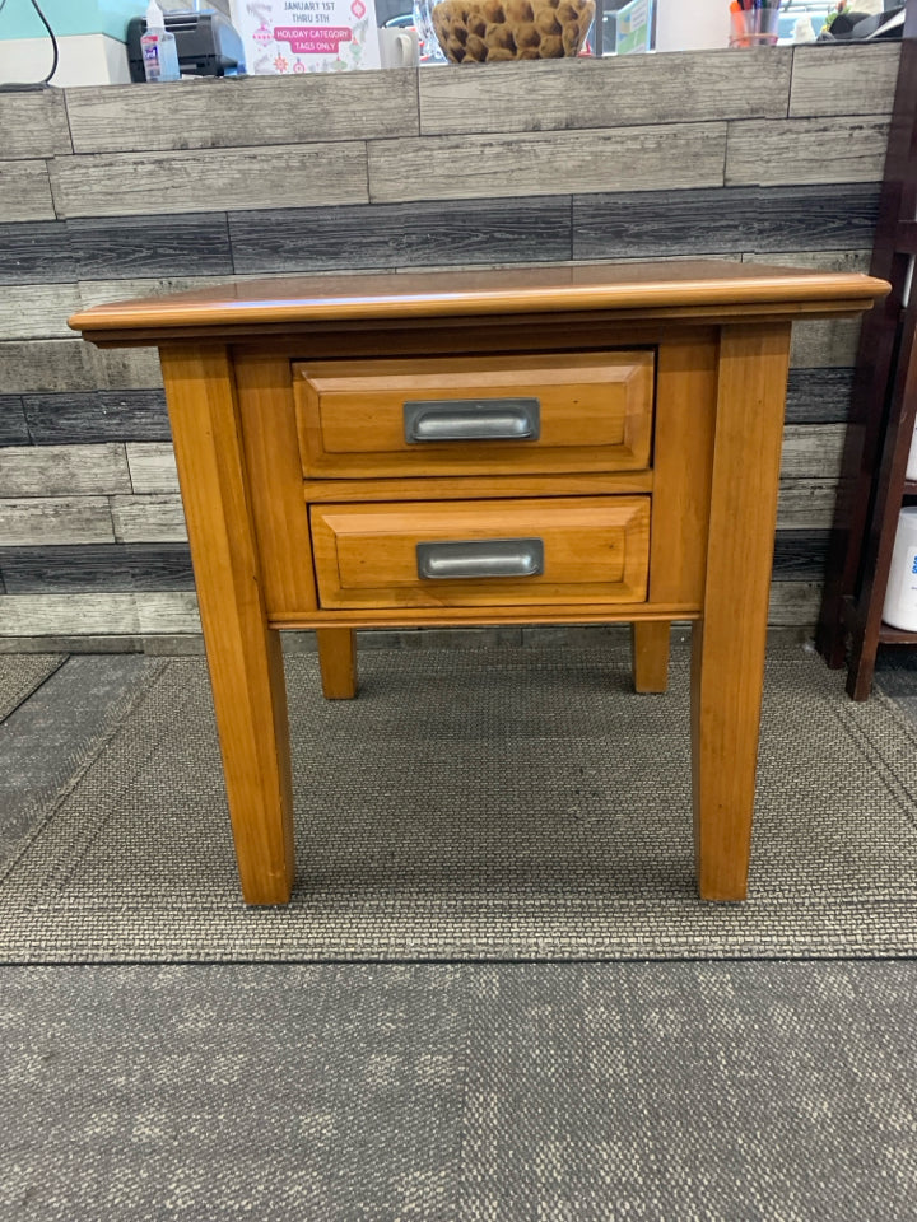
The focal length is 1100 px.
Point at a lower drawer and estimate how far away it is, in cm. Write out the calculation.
Pixel: (483, 553)
Opposite edges: (315, 558), (648, 547)
Span in the image = sqrt((648 - 315)^2 + (558 - 547)^2) = 333 px
Physical span ≈ 30.3 cm
Depth = focal length * physical span / span in the image = 1100 * 30.3 / 333 = 100.1 cm
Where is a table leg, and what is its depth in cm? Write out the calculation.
Pixel: (738, 603)
Opposite edges: (717, 899), (753, 329)
Span in the image = sqrt((753 - 717)^2 + (899 - 329)^2) = 571 px
Physical span ≈ 52.5 cm
Depth = focal length * physical span / span in the image = 1100 * 52.5 / 571 = 101.1 cm
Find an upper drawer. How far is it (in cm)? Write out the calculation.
Pixel: (475, 415)
Opposite edges: (297, 420), (651, 410)
Span in the image = sqrt((651 - 297)^2 + (420 - 410)^2) = 354 px
Physical span ≈ 30.9 cm
Depth = focal length * physical span / span in the image = 1100 * 30.9 / 354 = 96.0 cm
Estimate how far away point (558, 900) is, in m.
1.131
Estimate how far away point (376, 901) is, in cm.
114.2
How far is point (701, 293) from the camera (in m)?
0.873
